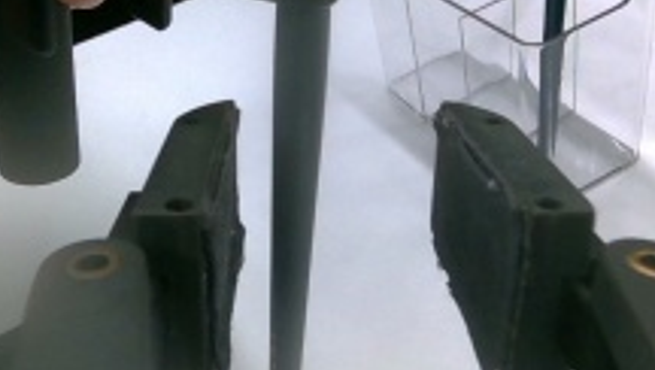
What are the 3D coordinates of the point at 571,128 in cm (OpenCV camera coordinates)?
(9.6, -2.3, 26.6)

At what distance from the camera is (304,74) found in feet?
0.305

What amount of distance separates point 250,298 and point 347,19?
0.737ft

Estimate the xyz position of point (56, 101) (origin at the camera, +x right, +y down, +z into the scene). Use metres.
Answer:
(-0.074, -0.023, 0.175)

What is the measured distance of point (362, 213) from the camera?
12.11 inches

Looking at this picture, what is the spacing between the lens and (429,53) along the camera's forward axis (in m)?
0.294

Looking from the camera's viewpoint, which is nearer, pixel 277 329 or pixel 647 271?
pixel 647 271

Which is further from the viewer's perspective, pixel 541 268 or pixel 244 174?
pixel 244 174

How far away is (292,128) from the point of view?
0.098 meters

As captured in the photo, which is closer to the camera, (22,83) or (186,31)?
(22,83)

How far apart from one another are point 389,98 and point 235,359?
168mm

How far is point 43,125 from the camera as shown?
17.6 centimetres

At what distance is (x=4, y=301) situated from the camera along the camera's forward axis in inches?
12.41

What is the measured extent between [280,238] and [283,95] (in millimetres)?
21

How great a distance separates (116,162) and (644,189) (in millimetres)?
271

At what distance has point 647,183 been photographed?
0.286 metres

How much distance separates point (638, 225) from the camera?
0.894 ft

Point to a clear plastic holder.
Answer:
[520,25]
